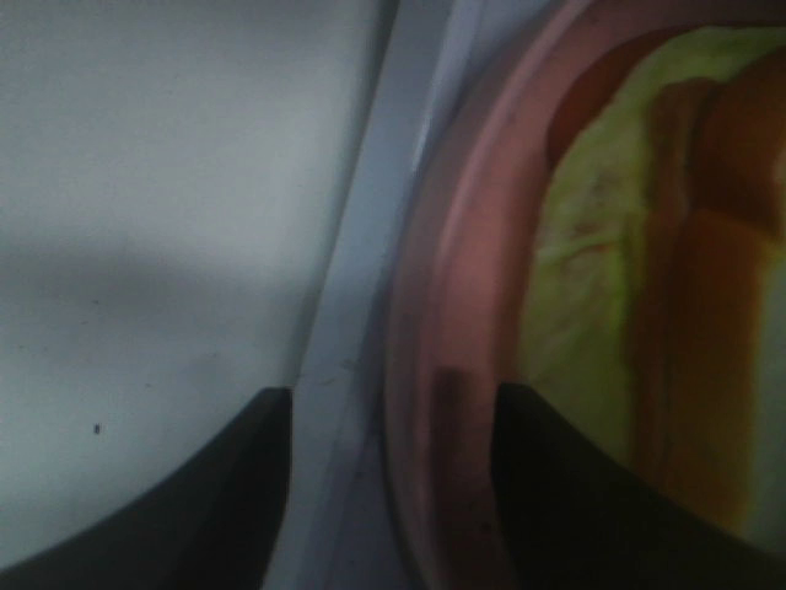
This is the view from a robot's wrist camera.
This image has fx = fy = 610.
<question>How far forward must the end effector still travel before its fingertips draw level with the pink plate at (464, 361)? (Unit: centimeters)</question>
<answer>around 2.4 cm</answer>
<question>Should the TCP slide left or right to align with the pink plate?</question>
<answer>right</answer>
